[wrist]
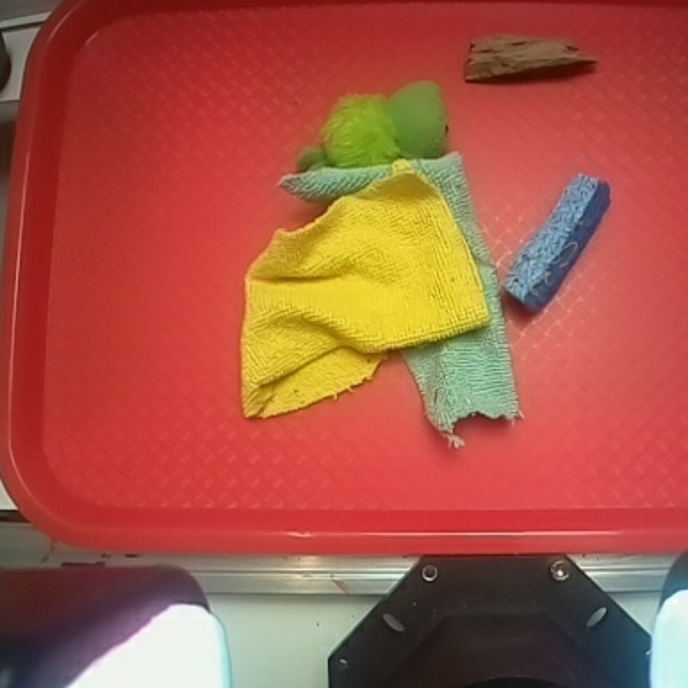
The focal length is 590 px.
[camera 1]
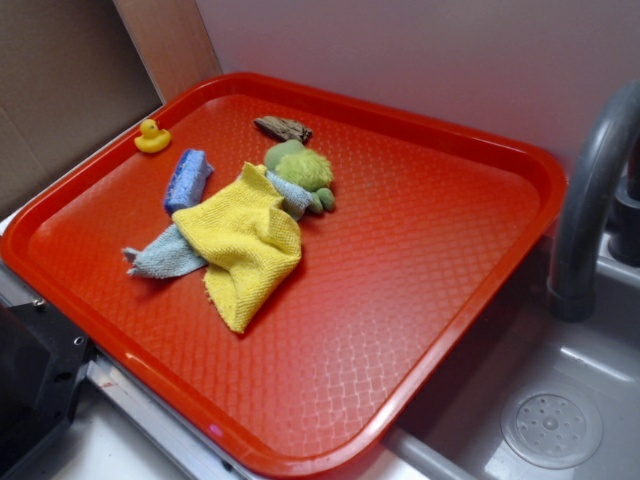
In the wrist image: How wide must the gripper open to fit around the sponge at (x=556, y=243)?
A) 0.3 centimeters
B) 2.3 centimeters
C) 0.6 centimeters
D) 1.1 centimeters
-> B) 2.3 centimeters
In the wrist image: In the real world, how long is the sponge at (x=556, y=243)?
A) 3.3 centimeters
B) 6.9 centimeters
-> B) 6.9 centimeters
